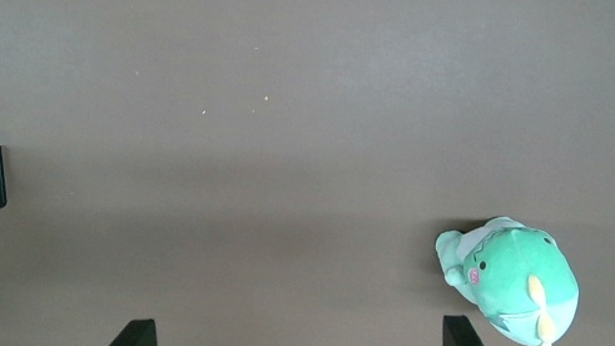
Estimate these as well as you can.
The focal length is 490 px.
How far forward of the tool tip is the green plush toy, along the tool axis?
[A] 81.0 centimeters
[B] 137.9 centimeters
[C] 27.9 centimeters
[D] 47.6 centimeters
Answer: C
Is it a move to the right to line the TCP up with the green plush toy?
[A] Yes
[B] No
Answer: A
